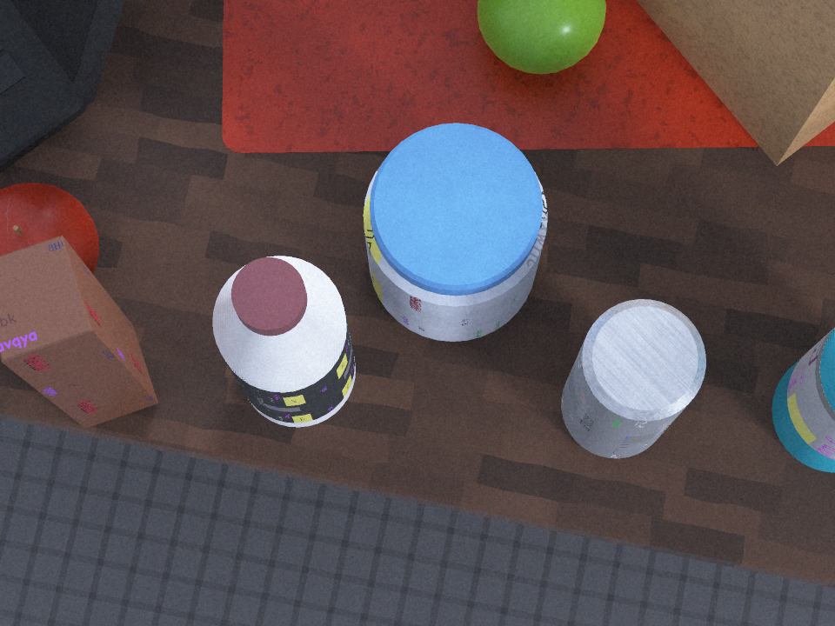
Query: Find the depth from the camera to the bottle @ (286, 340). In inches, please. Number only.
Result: 30.5
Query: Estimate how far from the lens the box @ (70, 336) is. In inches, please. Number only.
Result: 29.2
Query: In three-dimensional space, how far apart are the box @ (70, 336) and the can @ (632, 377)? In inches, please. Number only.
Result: 9.3
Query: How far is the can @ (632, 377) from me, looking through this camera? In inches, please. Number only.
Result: 31.1
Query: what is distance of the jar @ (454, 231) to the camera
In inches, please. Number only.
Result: 32.6
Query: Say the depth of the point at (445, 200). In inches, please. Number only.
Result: 32.7
